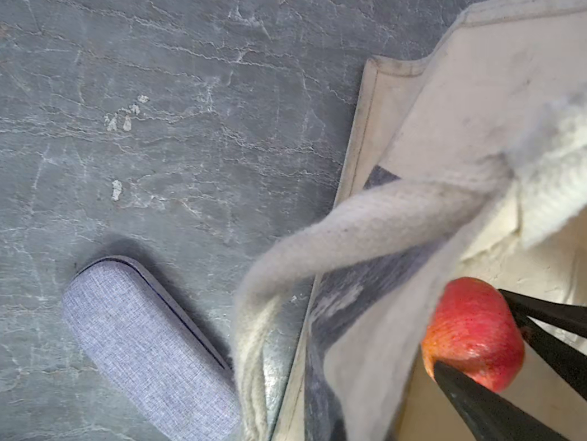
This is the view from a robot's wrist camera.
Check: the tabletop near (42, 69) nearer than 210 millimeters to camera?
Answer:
no
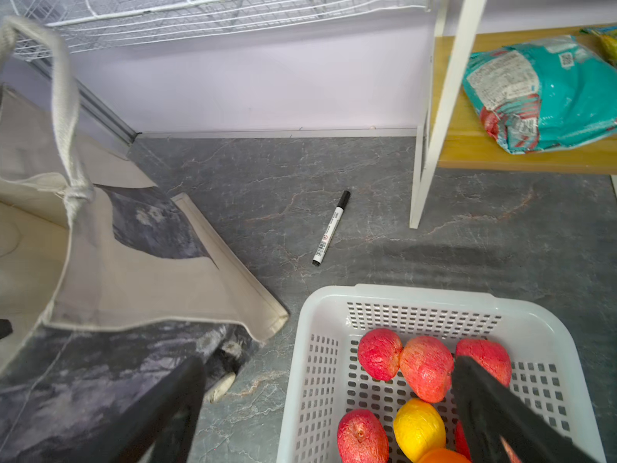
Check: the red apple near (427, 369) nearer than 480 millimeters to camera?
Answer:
yes
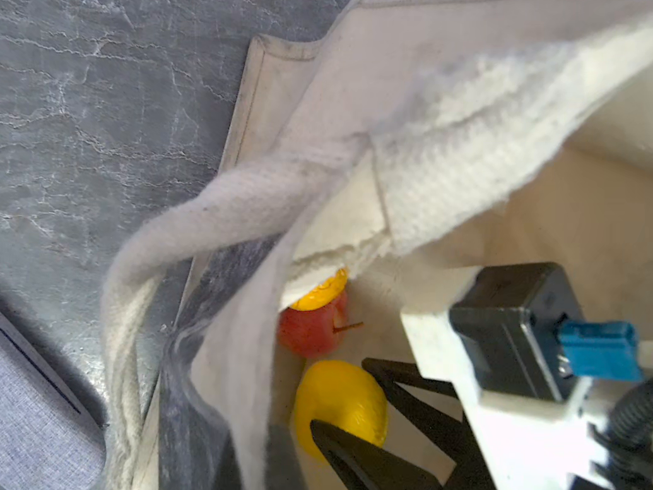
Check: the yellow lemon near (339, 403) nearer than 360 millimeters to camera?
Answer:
yes
